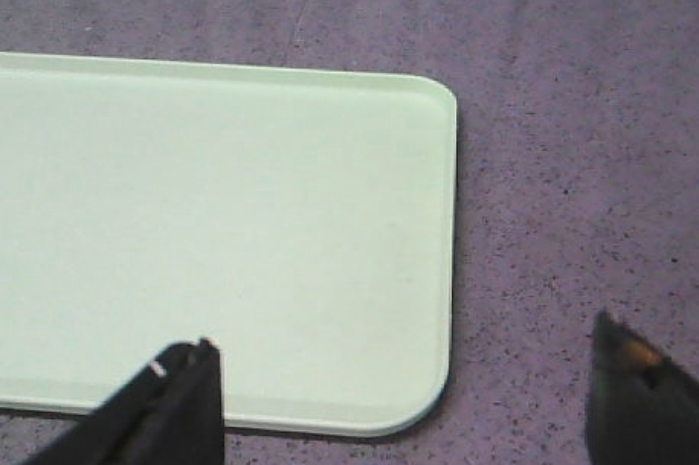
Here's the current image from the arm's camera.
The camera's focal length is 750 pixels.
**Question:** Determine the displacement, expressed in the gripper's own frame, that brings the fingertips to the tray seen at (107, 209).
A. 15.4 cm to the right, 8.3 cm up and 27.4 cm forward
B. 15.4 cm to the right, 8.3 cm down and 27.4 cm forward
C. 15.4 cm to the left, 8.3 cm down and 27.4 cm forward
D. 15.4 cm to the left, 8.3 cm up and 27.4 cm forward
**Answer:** C

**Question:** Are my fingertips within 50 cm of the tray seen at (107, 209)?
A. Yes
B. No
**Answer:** A

